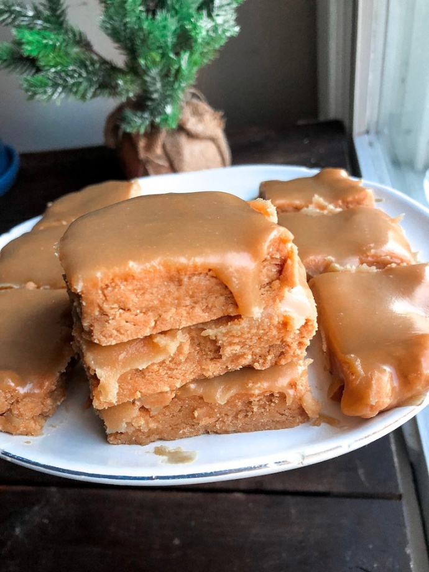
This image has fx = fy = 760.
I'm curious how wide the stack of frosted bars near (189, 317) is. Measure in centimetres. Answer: ~7.7 cm.
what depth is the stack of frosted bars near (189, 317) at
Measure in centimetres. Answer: ~22.1 cm.
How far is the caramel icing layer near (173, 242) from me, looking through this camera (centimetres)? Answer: ~21.5 cm.
